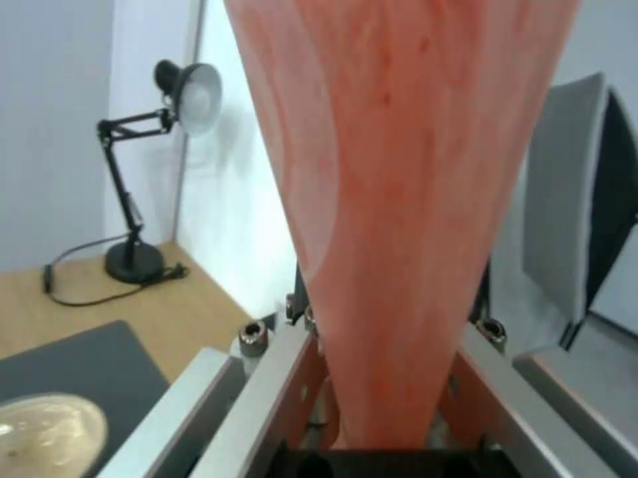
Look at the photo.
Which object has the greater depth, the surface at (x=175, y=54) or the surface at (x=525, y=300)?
The surface at (x=525, y=300).
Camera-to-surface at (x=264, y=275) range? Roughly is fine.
0.82 m.
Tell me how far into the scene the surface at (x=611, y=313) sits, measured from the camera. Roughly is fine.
1.99 m.
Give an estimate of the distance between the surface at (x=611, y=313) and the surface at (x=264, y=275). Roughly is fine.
2.30 m.
